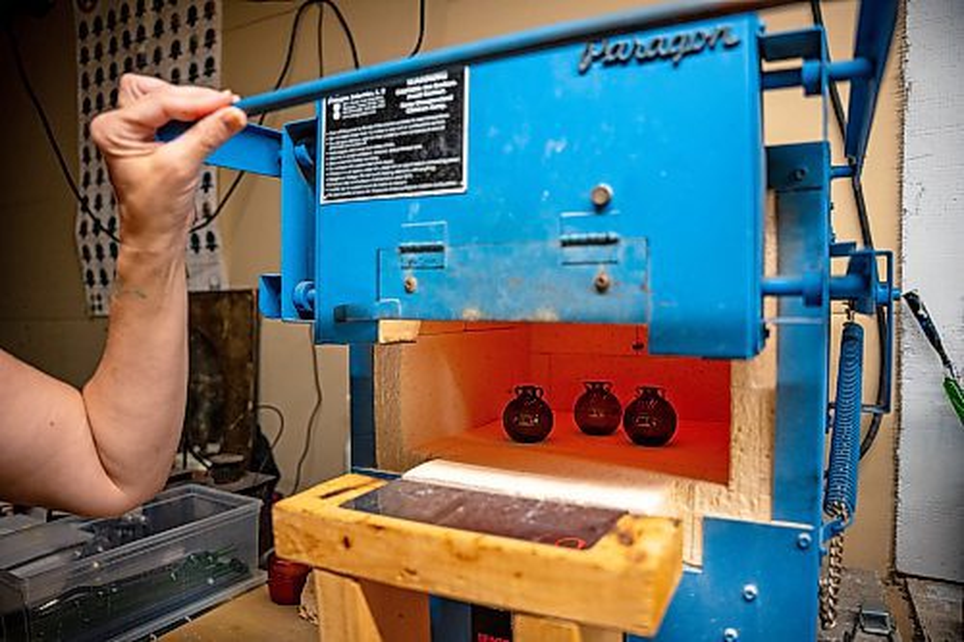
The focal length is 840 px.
[INFO] distance from camera to the wooden board near (490, 560): 0.818 m
[INFO] camera range to the surface at (427, 230): 0.977 m
[INFO] distance between the wooden board near (490, 560) and the dark red glass vase near (527, 415): 0.410 m
[INFO] the dark red glass vase near (527, 415) camera depth: 1.213 m
[INFO] the surface at (918, 268) distance to camera: 1.426 m
[INFO] Euclidean the surface at (918, 268)–the surface at (801, 442): 0.664 m
[INFO] dist the surface at (330, 211) to the surface at (427, 230): 0.147 m
[INFO] depth reading for the surface at (801, 442): 0.934 m
